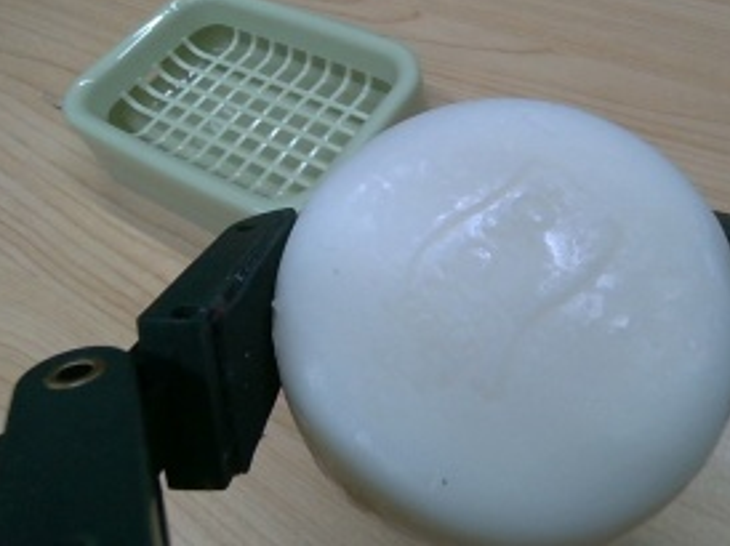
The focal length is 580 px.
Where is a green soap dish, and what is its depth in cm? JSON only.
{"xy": [246, 89], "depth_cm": 23.1}
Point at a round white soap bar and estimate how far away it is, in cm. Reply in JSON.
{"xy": [512, 307], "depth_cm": 7.0}
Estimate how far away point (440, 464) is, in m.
0.065
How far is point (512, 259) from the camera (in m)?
0.072
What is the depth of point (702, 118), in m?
0.220
